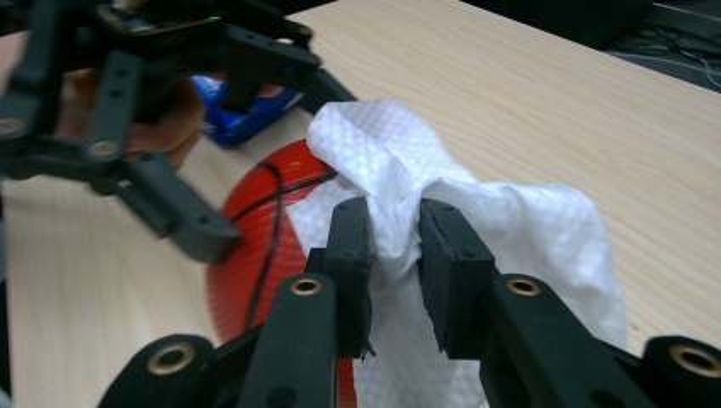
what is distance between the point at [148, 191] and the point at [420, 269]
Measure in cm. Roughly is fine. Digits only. 9
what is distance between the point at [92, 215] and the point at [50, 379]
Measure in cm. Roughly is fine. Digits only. 13
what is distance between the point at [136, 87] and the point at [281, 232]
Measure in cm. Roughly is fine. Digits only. 8
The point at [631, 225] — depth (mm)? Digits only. 261
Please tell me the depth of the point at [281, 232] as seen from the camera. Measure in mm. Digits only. 107
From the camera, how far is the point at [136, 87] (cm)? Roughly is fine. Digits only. 13
